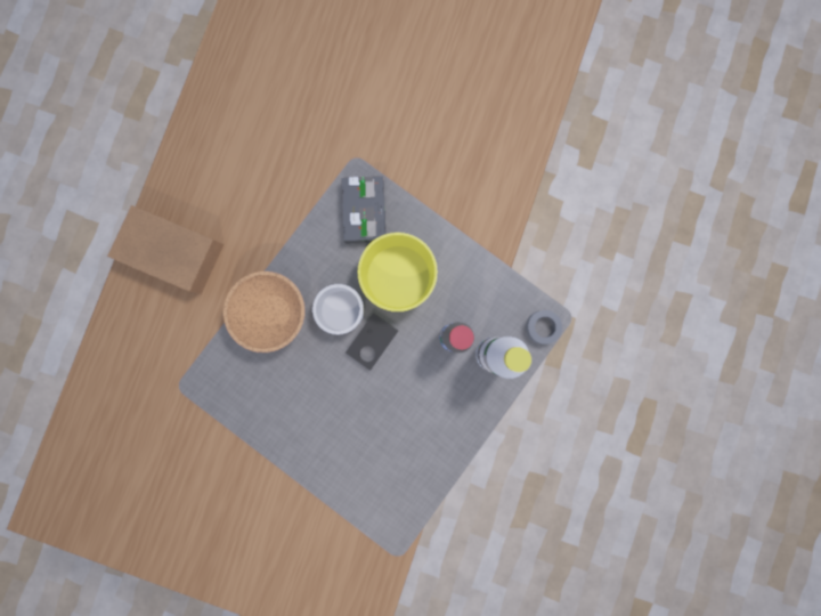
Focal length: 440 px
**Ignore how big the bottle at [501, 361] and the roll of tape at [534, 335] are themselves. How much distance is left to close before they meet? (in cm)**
About 3.4 cm.

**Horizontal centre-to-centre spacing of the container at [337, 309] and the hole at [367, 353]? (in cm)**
About 7.8 cm.

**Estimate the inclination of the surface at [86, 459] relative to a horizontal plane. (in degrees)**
About 0°.

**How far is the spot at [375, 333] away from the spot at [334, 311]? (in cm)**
About 7.2 cm.

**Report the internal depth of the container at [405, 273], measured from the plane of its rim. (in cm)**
About 5.2 cm.

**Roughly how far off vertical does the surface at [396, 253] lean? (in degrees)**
About 89°.

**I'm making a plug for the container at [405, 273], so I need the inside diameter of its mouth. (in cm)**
About 10.7 cm.

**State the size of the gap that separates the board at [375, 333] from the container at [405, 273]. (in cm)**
About 1.7 cm.

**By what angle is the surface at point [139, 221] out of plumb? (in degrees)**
About 90°.

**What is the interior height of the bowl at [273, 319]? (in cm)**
About 3.6 cm.

